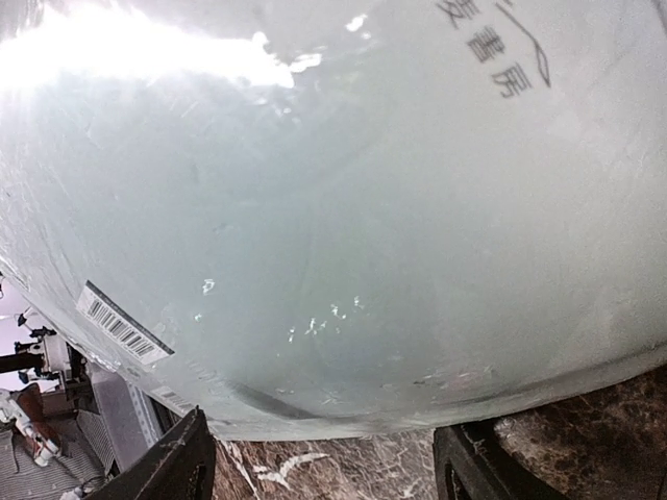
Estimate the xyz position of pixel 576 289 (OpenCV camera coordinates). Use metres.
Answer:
(0.042, 0.006, 0.048)

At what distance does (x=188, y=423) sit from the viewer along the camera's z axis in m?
0.081

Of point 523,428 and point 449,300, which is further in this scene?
point 523,428

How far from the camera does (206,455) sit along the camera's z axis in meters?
0.089

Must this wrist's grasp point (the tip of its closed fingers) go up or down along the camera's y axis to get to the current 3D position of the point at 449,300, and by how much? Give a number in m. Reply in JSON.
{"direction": "up", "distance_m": 0.043}

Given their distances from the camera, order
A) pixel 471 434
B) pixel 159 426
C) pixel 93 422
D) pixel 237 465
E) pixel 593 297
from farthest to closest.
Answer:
pixel 93 422, pixel 159 426, pixel 237 465, pixel 471 434, pixel 593 297

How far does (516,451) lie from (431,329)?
0.056 metres

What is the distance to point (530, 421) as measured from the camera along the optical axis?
7.7cm

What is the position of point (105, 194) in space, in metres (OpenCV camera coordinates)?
(-0.046, -0.012, 0.065)

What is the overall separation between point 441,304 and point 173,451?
67mm

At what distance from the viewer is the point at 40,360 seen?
0.778 meters

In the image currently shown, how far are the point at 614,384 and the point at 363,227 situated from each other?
0.074 meters

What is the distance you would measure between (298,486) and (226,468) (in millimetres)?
78

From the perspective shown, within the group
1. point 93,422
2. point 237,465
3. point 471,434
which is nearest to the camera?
point 471,434

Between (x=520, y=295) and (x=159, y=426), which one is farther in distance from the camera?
(x=159, y=426)

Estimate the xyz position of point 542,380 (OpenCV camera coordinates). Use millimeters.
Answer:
(48, 29, 65)

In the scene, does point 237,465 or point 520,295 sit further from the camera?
point 237,465

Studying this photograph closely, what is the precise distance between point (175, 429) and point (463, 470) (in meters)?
0.074

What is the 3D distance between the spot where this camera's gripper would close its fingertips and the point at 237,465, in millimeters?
135

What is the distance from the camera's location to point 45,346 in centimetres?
79.2

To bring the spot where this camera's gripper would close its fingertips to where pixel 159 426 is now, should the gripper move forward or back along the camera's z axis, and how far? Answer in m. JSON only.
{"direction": "forward", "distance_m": 0.194}

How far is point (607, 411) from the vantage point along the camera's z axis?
0.205 ft

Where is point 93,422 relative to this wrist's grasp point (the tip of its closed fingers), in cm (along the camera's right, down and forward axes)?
(-63.7, 42.3, 67.1)

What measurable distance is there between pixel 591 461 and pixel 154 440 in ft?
1.190

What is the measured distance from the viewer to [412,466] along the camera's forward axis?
10.4 cm

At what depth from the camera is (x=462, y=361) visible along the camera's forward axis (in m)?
0.067

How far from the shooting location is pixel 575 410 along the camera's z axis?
6.9 cm
